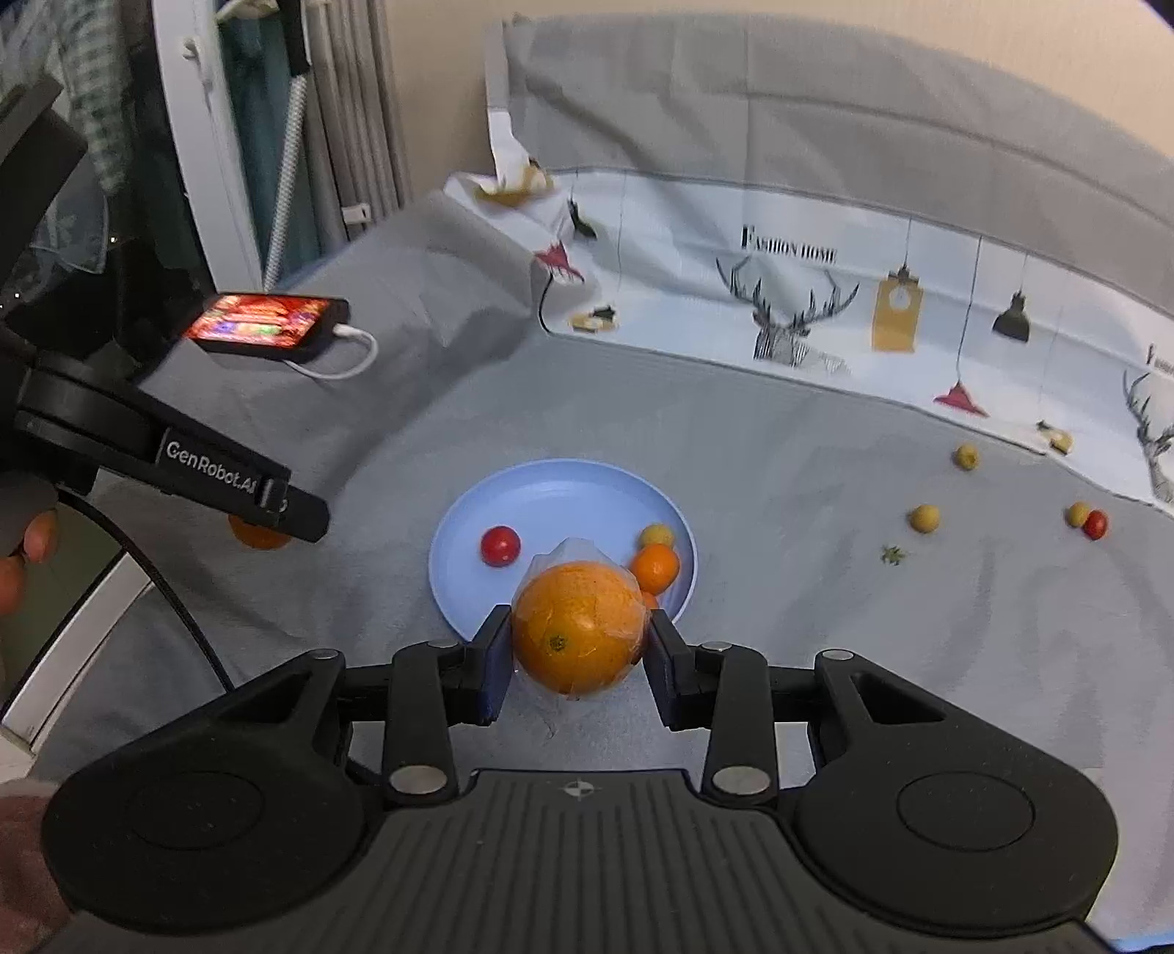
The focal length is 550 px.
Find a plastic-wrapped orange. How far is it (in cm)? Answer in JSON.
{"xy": [580, 614], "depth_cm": 12.4}
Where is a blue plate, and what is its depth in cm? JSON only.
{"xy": [552, 501], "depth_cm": 46.1}
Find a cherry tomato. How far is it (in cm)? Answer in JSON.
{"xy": [499, 544], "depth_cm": 41.0}
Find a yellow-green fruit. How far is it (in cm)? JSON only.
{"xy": [927, 514], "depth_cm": 42.5}
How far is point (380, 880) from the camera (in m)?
0.040
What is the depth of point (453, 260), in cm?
51.3
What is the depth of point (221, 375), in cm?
32.4
